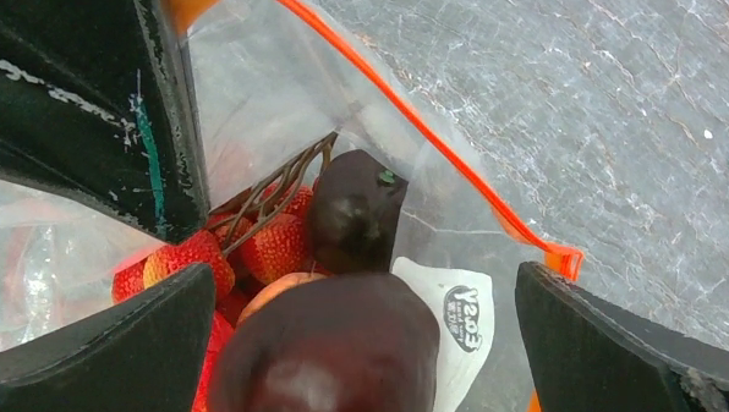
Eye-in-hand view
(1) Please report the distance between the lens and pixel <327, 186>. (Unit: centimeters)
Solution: 24.6 centimeters.
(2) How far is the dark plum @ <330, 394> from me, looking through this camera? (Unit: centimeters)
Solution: 14.9 centimeters.
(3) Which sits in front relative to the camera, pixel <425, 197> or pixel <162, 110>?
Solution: Pixel <162, 110>.
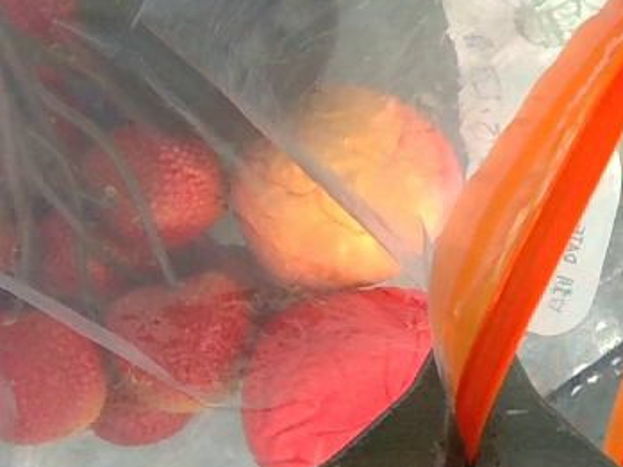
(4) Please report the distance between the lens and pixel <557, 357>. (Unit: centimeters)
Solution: 38.4 centimeters.
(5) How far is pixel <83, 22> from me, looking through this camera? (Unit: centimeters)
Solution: 28.9 centimeters.
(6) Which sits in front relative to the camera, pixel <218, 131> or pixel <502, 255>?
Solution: Pixel <502, 255>.
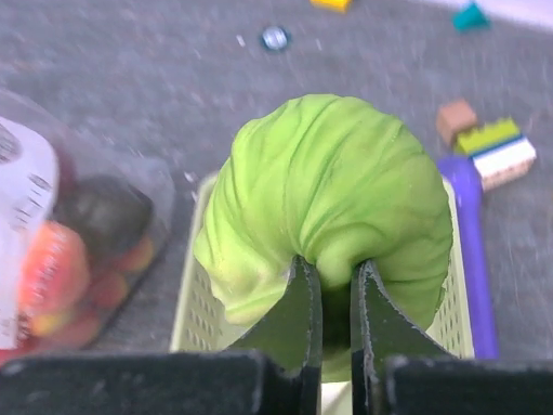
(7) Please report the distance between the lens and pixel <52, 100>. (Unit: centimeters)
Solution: 58.3 centimeters.
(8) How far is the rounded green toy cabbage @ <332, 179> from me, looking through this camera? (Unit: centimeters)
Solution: 13.3 centimeters.
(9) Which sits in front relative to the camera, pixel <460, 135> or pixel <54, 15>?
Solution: Pixel <460, 135>.
